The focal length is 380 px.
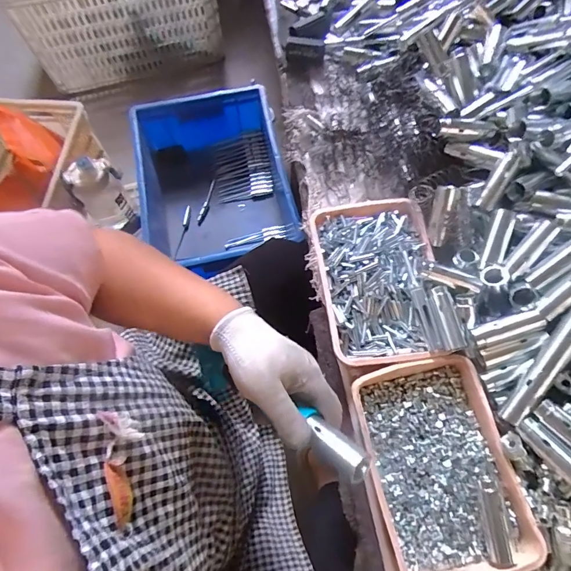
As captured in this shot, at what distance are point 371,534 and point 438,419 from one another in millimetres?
137

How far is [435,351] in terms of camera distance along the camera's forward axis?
41.0 cm

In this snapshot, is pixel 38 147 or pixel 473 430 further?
pixel 38 147

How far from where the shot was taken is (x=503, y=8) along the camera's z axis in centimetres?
51.8

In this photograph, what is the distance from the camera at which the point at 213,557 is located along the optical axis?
37.0cm

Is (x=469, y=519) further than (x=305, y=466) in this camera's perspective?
No

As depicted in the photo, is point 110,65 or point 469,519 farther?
point 110,65

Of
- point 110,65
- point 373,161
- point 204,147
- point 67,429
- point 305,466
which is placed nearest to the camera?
point 67,429

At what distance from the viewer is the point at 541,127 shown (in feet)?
1.329

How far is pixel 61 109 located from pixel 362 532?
119.1 cm

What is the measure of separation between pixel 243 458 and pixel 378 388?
23.9 cm

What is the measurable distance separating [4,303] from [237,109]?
2.572ft

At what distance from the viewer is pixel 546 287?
393mm

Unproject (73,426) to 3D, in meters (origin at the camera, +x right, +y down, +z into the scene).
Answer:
(-0.129, 0.086, 0.230)

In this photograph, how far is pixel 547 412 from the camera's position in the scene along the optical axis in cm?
35.7

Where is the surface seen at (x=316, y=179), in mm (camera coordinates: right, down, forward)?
(44, -148, 527)

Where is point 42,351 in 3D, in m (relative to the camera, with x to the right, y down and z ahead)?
(-0.150, 0.041, 0.232)

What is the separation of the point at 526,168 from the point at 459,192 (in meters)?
0.097

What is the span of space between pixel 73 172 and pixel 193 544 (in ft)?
2.257

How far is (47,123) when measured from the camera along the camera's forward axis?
41.80 inches

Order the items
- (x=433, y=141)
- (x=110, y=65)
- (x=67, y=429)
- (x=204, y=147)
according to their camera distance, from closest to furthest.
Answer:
(x=67, y=429) < (x=433, y=141) < (x=204, y=147) < (x=110, y=65)

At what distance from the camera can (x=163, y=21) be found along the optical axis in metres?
1.230

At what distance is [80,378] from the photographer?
0.252m
